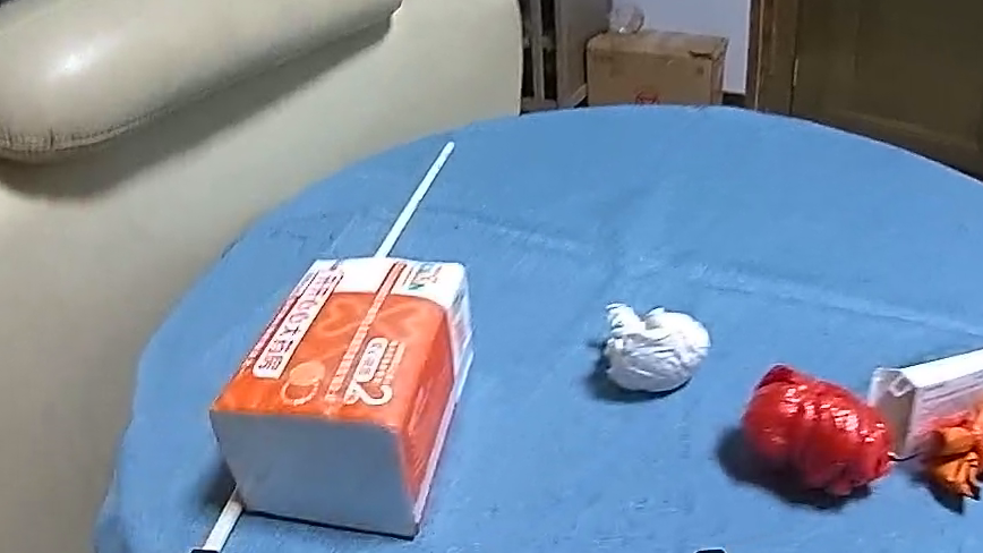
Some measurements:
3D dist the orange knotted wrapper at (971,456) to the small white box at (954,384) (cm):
4
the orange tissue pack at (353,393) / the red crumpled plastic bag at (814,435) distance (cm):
22
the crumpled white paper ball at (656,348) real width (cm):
6
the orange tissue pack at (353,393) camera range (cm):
29
